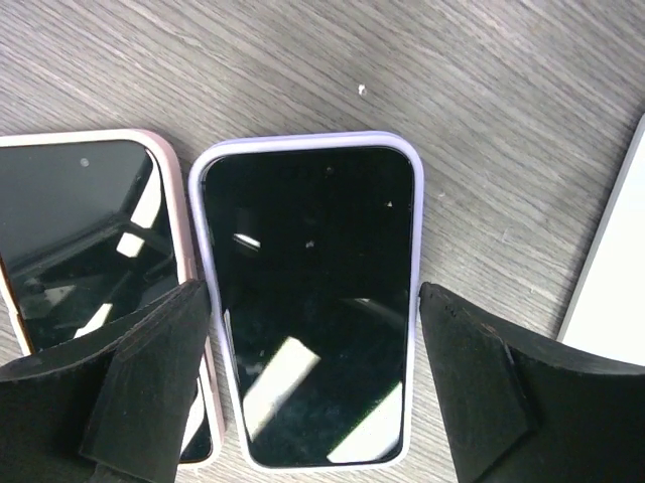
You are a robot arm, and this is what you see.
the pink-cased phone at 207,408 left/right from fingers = 4.9 centimeters to the left
